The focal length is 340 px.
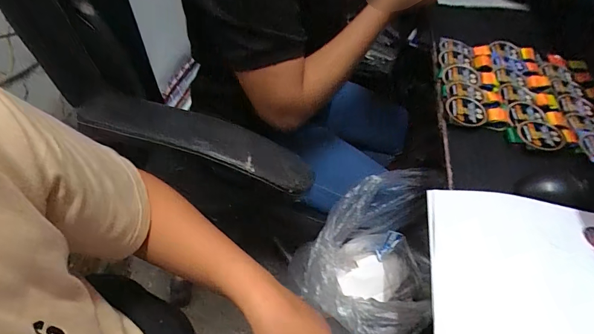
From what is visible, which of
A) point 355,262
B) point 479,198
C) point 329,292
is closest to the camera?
point 479,198

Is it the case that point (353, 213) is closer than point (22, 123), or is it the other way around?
point (22, 123)

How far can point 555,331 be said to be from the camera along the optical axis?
1.069 feet

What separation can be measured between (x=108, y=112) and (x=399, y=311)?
571mm

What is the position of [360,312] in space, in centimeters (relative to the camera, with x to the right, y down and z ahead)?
(9.5, 21.8, 51.6)

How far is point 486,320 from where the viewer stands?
33.9 cm

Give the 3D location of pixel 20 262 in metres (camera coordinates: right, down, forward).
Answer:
(-0.157, 0.054, 0.195)

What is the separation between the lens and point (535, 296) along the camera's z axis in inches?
13.91

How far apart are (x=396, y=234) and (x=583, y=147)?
369 millimetres

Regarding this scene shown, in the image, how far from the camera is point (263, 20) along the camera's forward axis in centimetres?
39.2

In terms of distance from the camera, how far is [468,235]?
0.404 m

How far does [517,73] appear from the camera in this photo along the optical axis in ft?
2.151

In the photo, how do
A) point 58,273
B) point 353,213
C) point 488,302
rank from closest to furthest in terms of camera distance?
1. point 58,273
2. point 488,302
3. point 353,213

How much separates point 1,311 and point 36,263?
0.030 meters

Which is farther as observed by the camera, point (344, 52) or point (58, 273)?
point (344, 52)

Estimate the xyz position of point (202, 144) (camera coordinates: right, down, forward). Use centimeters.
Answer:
(-13.6, -3.3, 49.8)

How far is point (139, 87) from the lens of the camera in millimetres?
761

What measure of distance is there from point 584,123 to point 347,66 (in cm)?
40.1

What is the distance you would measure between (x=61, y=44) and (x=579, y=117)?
86.7 cm

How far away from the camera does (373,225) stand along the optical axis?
2.432 ft

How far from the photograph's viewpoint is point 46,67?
58.0 centimetres

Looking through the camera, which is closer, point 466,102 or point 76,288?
point 76,288

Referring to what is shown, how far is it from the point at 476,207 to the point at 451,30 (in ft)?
2.294
